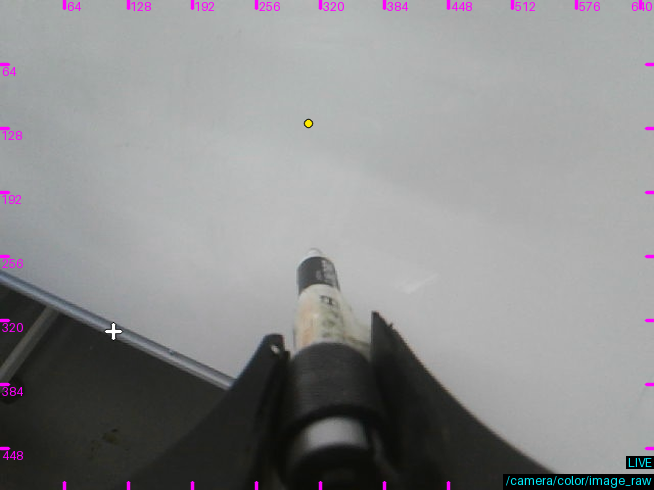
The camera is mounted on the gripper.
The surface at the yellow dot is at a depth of 335 millimeters.
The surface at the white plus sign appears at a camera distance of 509 millimeters.
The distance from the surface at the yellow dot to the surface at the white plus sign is 316 millimeters.
